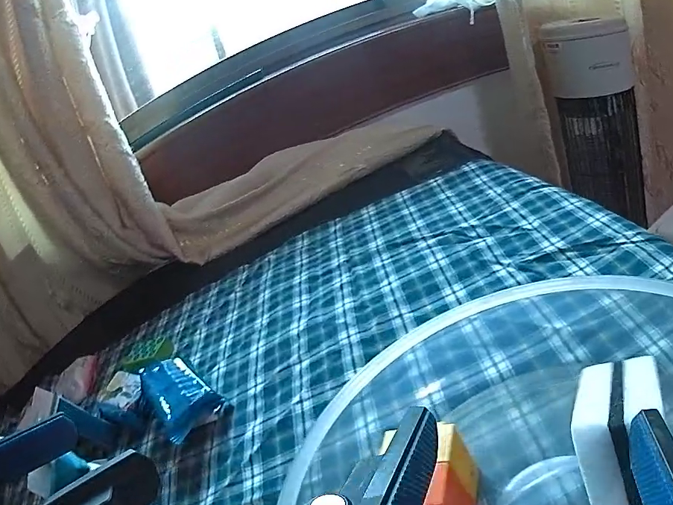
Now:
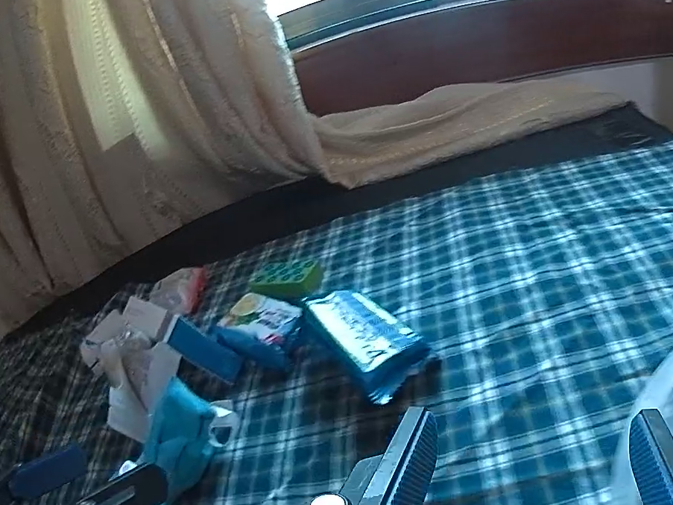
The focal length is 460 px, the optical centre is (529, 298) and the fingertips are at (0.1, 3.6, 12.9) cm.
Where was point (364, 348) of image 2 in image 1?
[171, 404]
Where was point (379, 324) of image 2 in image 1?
[186, 382]
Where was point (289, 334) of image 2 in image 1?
[138, 401]
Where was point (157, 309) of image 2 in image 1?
[50, 395]
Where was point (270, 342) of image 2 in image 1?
[127, 409]
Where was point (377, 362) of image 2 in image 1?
[176, 414]
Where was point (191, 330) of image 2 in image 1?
[75, 409]
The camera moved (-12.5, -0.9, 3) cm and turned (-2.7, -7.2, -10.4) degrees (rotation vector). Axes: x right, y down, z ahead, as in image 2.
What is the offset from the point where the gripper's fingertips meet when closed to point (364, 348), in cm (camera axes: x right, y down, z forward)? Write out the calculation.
Same point in image 1: (171, 404)
Lens distortion: too large to triangulate
Depth by eye ≈ 22.4 cm
Right of the camera ≈ -8.4 cm
Down from the camera ≈ 2.6 cm
From the fingertips = (right, down, depth) − fingertips = (-8.4, 2.6, 22.4) − (0.1, 3.6, 12.9) = (-8.5, -1.0, 9.5) cm
Between the fingers? no
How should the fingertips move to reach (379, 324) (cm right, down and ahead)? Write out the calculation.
Same point in image 1: (186, 382)
Lens distortion: too large to triangulate
Depth by eye ≈ 24.1 cm
Right of the camera ≈ -8.2 cm
Down from the camera ≈ 1.5 cm
From the fingertips = (right, down, depth) − fingertips = (-8.2, 1.5, 24.1) − (0.1, 3.6, 12.9) = (-8.3, -2.1, 11.2) cm
Between the fingers? no
